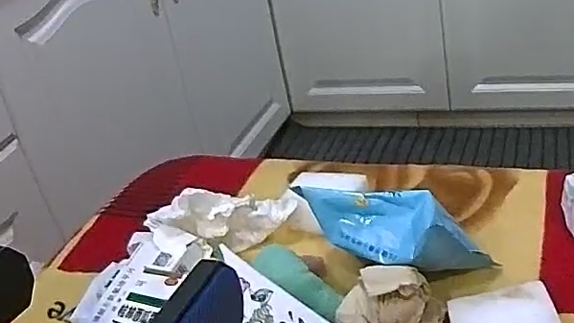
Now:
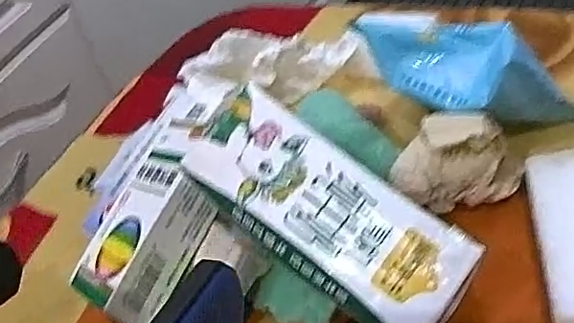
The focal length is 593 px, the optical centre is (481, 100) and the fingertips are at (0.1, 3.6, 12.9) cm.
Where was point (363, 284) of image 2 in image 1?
out of view
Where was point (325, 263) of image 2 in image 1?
out of view
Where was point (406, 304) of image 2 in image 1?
out of view
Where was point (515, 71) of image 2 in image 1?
[435, 232]
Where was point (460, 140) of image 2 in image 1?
[392, 289]
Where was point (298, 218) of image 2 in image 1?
out of view
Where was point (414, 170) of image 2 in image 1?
[355, 313]
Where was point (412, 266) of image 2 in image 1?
out of view
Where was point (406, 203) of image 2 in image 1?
out of view
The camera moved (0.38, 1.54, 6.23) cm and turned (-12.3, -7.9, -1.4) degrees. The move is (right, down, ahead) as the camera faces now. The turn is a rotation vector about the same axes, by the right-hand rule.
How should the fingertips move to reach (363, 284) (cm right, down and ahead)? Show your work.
Match in image 1: out of view, so can't triangulate
Depth ≈ 20.8 cm
Right of the camera ≈ -4.3 cm
Down from the camera ≈ 6.8 cm
From the fingertips = (right, down, depth) − fingertips = (-4.3, 6.8, 20.8) − (0.1, 3.6, 12.9) = (-4.4, 3.2, 7.9) cm
Between the fingers? no
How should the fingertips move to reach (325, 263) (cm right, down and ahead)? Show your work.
Match in image 1: out of view, so can't triangulate
Depth ≈ 20.8 cm
Right of the camera ≈ -5.8 cm
Down from the camera ≈ 6.0 cm
From the fingertips = (right, down, depth) − fingertips = (-5.8, 6.0, 20.8) − (0.1, 3.6, 12.9) = (-5.9, 2.4, 7.9) cm
Between the fingers? no
